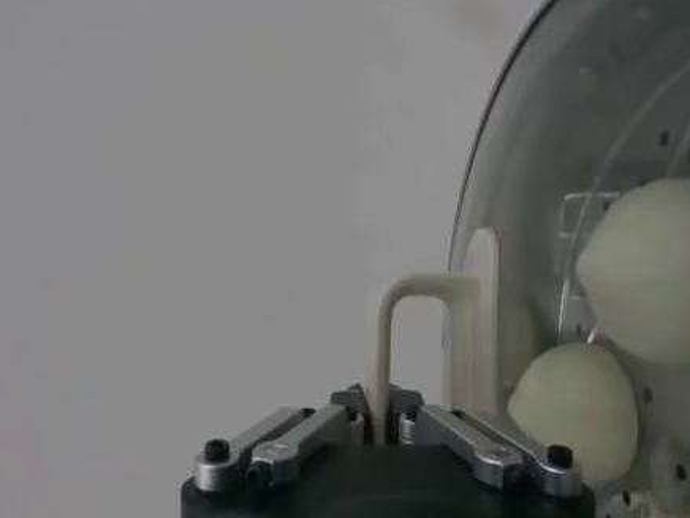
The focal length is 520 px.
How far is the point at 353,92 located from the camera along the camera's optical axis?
51.8 centimetres

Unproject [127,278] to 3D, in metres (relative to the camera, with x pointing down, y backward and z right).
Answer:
(0.018, -0.481, -0.200)

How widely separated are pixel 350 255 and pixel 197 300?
149 mm

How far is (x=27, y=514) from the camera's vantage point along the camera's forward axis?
0.452 metres

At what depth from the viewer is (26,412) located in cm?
46.2

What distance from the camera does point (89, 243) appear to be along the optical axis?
48.2cm

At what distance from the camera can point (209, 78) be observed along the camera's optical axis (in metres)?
0.507

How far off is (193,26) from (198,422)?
0.375 m

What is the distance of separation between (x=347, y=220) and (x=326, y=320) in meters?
0.097

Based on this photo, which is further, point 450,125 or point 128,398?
point 450,125

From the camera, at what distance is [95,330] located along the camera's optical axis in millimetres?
474

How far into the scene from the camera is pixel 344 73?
1.703 ft

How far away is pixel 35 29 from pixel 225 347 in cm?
34.8

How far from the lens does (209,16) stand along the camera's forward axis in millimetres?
514

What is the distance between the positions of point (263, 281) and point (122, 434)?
7.34 inches

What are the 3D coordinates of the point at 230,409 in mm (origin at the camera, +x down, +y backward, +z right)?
(138, -476, -105)

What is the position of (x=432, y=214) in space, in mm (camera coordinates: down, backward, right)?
(-43, -512, 86)

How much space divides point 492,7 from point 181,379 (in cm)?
48.3

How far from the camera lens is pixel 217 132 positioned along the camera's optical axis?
1.649ft

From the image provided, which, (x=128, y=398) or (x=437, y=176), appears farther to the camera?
(x=437, y=176)
